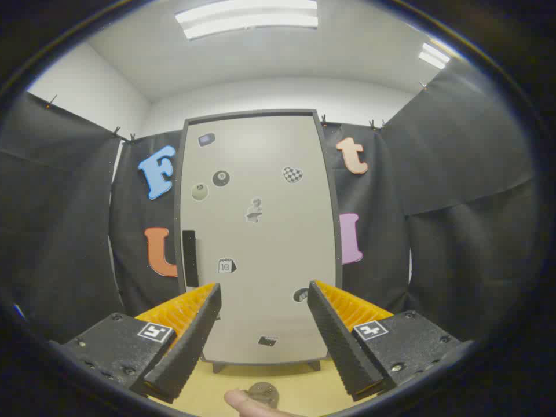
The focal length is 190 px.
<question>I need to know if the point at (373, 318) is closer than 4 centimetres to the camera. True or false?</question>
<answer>false</answer>
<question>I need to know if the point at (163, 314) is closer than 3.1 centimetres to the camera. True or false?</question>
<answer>false</answer>
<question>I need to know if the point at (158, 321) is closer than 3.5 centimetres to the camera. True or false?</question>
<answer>false</answer>
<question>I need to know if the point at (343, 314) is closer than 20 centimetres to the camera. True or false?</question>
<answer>true</answer>
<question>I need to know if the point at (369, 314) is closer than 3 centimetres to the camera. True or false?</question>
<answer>false</answer>
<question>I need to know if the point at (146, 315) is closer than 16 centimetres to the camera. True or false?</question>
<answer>true</answer>
